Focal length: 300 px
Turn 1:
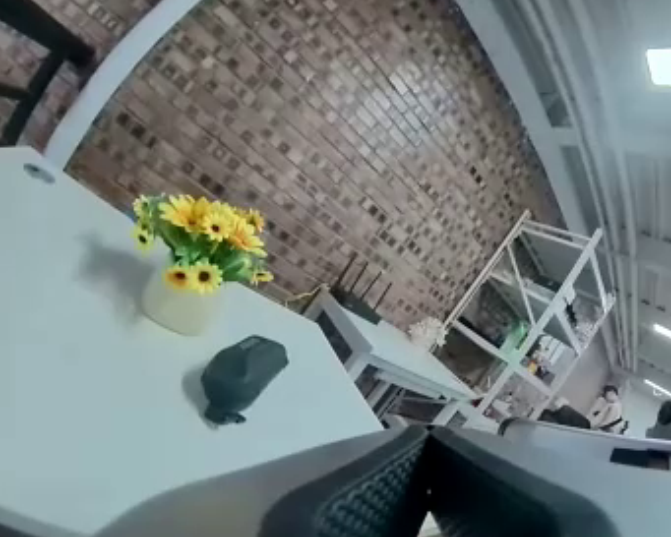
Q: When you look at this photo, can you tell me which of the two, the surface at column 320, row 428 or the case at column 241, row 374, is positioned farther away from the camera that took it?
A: the surface at column 320, row 428
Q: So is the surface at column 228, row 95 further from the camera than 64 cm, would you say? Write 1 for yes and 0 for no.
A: 1
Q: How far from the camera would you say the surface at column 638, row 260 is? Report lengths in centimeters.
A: 195.8 cm
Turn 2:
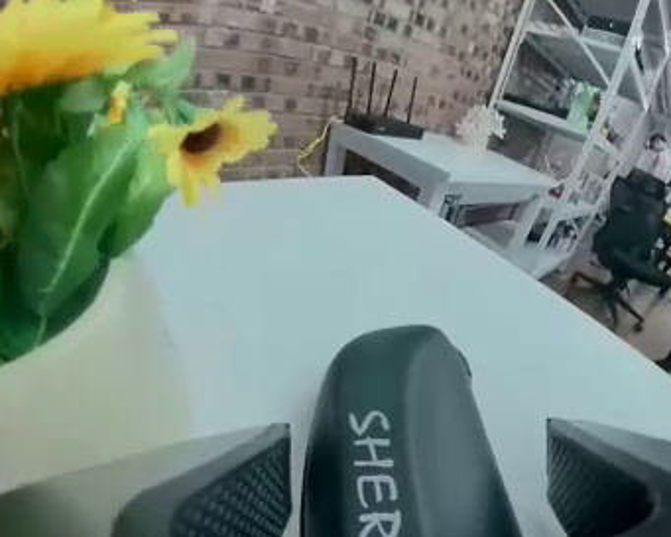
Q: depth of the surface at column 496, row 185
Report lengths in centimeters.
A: 78.7 cm
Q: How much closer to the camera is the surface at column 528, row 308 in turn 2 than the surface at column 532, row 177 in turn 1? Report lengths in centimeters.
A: 157.5 cm
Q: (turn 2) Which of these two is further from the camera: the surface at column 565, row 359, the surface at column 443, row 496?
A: the surface at column 565, row 359
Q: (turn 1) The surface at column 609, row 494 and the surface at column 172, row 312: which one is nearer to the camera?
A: the surface at column 609, row 494
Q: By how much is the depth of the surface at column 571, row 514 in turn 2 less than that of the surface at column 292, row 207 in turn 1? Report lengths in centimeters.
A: 132.4 cm
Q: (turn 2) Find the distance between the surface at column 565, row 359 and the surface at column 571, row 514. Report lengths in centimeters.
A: 18.2 cm
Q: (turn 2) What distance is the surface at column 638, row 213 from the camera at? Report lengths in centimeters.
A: 127.9 cm
